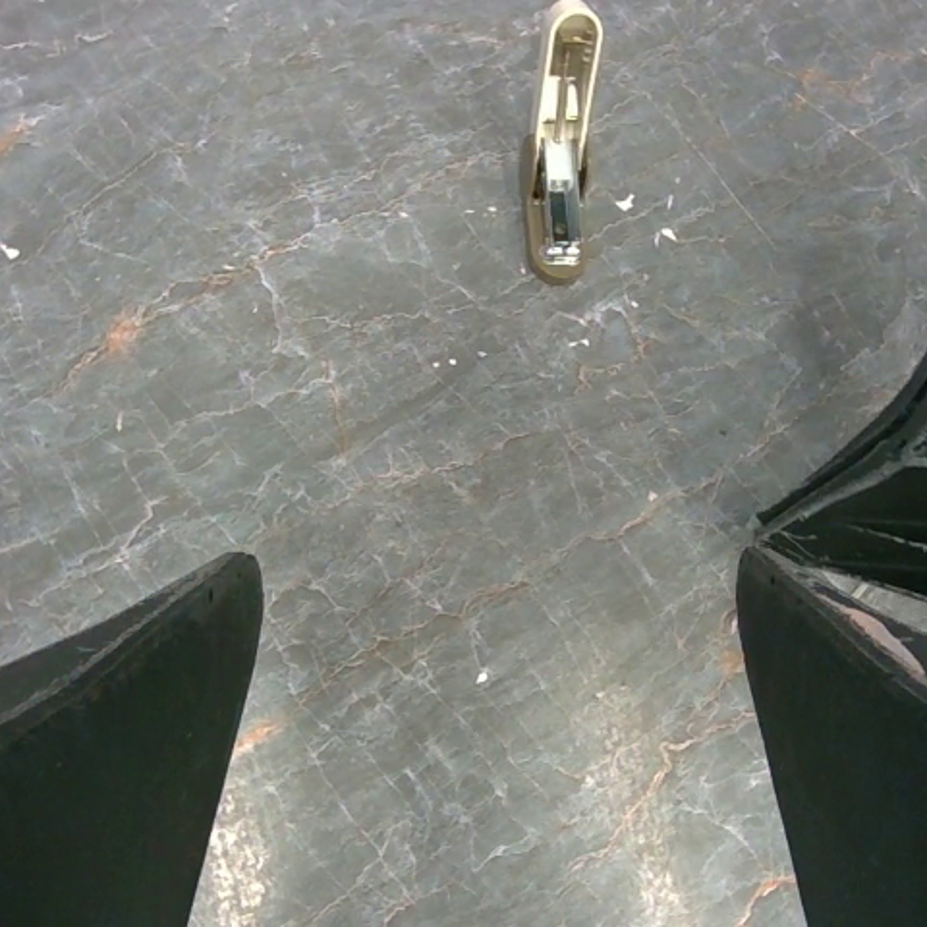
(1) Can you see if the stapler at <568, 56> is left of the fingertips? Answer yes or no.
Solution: No.
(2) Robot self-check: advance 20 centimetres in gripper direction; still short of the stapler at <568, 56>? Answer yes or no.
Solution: Yes.
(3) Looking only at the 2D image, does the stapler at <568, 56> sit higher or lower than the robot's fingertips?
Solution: Higher.
